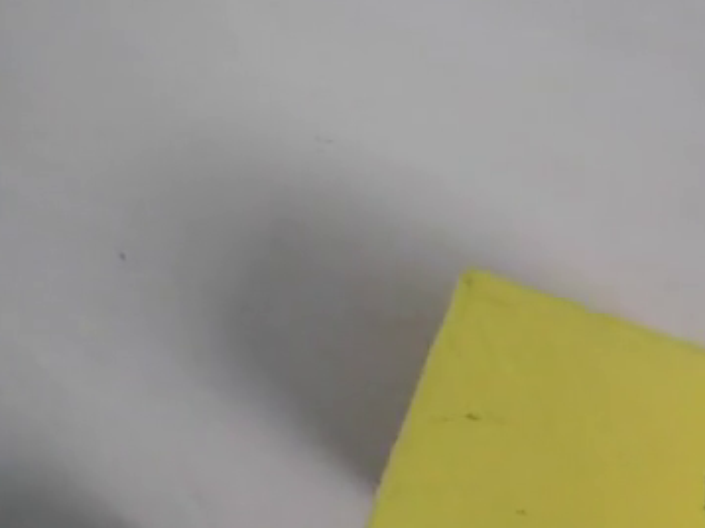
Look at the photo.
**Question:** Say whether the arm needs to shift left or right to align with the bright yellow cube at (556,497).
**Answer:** Right, I think.

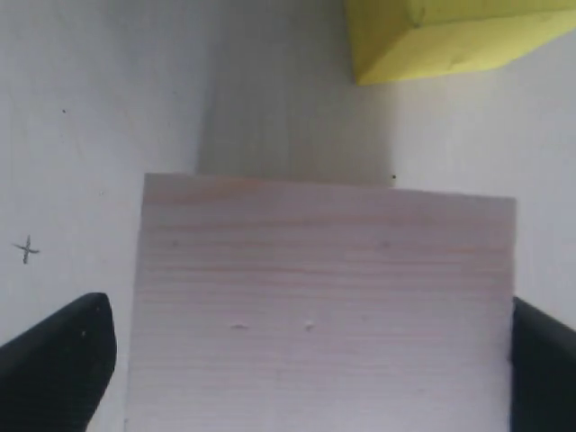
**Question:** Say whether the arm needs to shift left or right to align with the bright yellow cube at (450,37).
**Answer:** Right, I think.

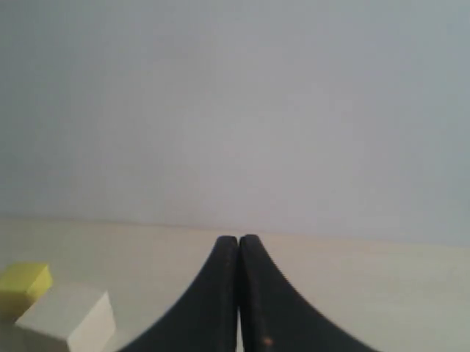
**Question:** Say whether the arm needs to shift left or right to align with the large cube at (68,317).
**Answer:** Left, I think.

